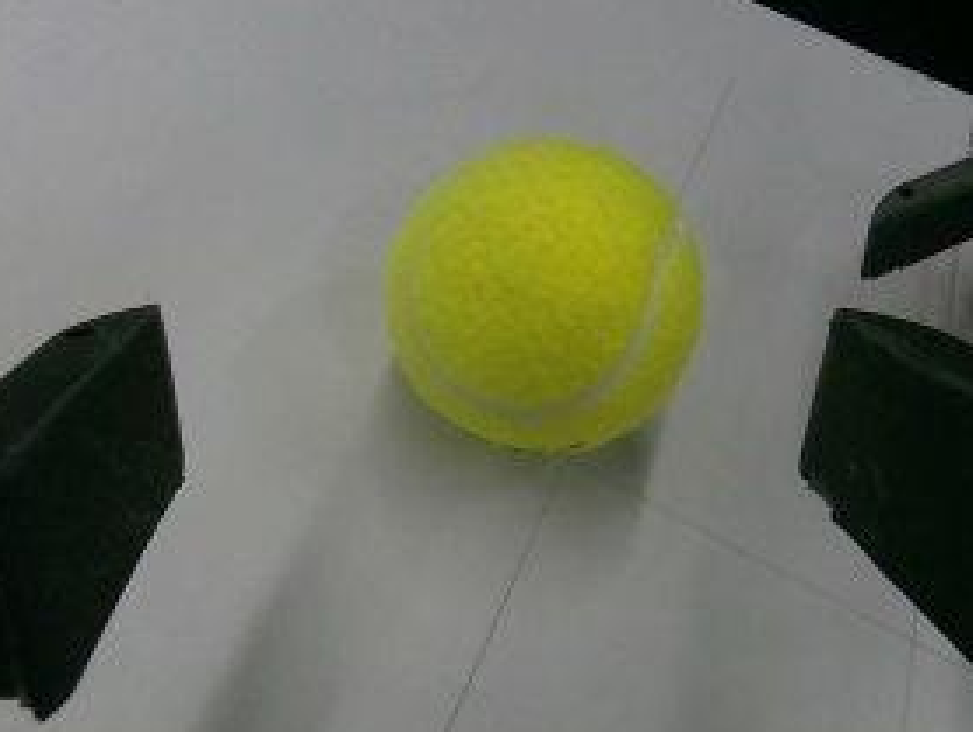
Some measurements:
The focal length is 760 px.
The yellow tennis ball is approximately 62 mm in width.
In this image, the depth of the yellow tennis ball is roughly 135 mm.
